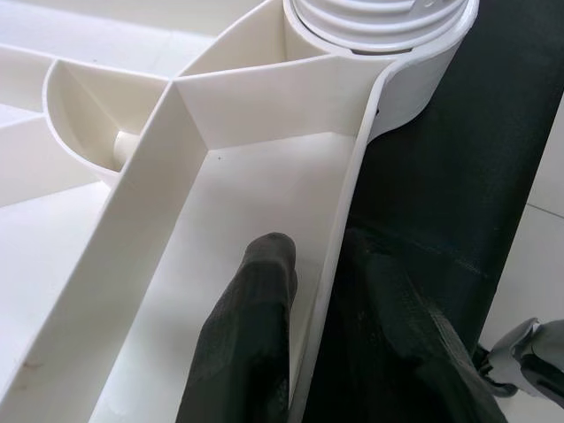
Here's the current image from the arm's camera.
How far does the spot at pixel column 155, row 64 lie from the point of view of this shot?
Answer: roughly 6.5 inches
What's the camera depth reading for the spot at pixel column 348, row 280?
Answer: roughly 3.3 inches
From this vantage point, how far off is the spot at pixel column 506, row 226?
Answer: roughly 4.6 inches
